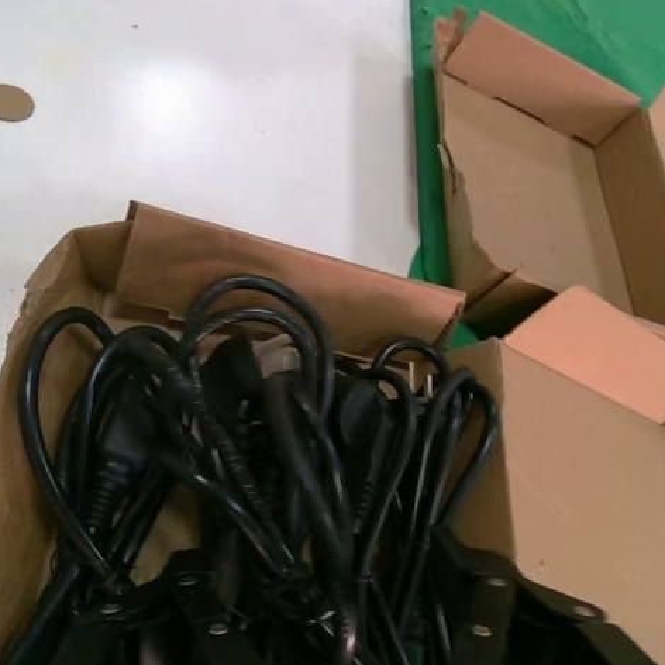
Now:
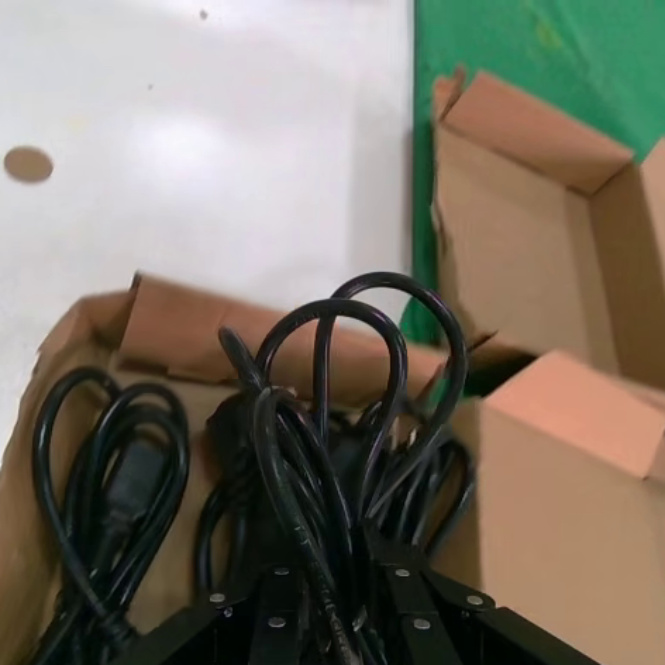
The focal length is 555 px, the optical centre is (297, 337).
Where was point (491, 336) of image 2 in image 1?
[509, 274]
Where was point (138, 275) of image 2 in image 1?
[133, 205]
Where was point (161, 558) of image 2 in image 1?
[166, 514]
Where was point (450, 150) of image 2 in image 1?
[452, 96]
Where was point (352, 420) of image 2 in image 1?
[363, 366]
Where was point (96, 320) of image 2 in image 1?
[87, 257]
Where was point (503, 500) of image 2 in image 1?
[528, 445]
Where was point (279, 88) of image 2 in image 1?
[272, 30]
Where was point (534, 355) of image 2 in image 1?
[554, 291]
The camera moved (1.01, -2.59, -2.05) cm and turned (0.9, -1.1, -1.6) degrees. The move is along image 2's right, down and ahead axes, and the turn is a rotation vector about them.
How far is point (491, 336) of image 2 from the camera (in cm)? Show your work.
In image 1: (509, 274)
Lens distortion: small
With the camera's turn undone = (509, 274) rotated by (-0.9, 1.1, 1.6) degrees = (523, 288)
Shift in y = 288 - 336 = -48 px
Pixels from centre = 288 - 337 = -49 px
Depth = (focal length * move down - pixels from centre * move ahead) / shift = (555 * (-2.59) - (-49) * (-2.05)) / (-48) = (-1437.45 - 100.45) / (-48) = -1537.9 / (-48) = 32.0 cm
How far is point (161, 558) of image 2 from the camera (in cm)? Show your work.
In image 1: (166, 514)
Lens distortion: small
With the camera's turn undone = (166, 514) rotated by (-0.9, 1.1, 1.6) degrees = (172, 519)
Shift in y = 519 - 558 = -39 px
Pixels from centre = 519 - 337 = 182 px
Depth = (focal length * move down - pixels from centre * move ahead) / shift = (555 * (-2.59) - 182 * (-2.05)) / (-39) = (-1437.45 - (-373.1)) / (-39) = -1064.35 / (-39) = 27.3 cm
